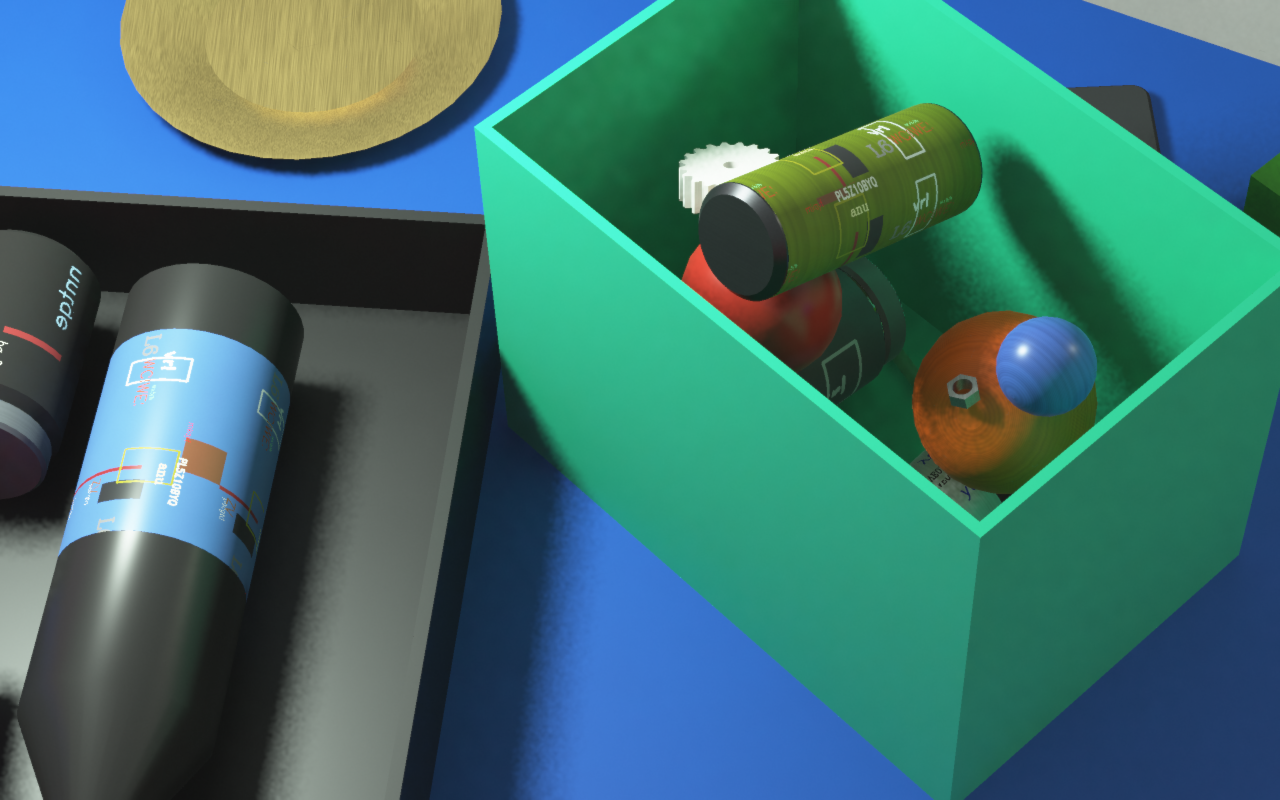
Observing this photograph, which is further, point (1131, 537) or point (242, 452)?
point (242, 452)

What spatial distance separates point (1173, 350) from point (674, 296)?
0.250 metres

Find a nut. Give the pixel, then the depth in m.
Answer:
(960,385), 1.257 m

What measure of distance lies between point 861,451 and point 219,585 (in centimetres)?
31.9

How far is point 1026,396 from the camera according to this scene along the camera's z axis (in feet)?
4.001

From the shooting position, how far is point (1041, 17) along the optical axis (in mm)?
1587

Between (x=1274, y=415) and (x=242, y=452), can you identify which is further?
(x=1274, y=415)

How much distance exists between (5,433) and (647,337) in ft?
1.065

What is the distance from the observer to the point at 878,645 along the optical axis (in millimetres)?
1247

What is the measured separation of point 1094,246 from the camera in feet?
4.274

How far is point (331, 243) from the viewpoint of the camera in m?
1.435

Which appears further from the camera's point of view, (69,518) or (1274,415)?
(1274,415)

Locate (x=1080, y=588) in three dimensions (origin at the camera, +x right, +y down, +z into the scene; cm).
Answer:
(18.9, 8.1, 123.8)

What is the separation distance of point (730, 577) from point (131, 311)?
12.46 inches

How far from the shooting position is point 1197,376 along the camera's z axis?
1.183m

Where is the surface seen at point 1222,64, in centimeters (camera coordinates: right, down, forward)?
(31.6, -18.2, 156.2)

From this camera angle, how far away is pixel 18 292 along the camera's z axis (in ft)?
4.560

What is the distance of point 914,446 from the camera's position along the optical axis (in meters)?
1.412
